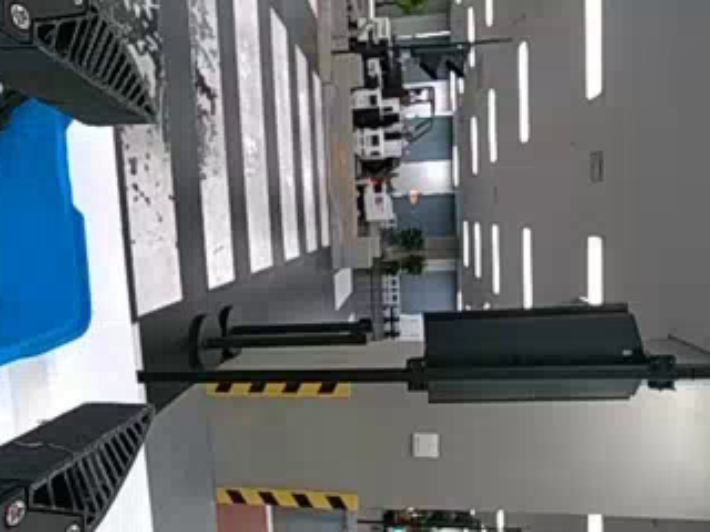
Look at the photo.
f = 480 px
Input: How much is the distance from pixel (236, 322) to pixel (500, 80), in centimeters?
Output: approx 656.3 centimeters
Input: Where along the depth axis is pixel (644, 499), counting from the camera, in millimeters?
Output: Depth: 2370 millimeters.
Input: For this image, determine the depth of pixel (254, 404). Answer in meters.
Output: It's 2.554 meters away.
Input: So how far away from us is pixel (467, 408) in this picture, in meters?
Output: Depth: 2.432 meters.
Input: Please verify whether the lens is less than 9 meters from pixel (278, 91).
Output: Yes
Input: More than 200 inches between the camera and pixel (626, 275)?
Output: No
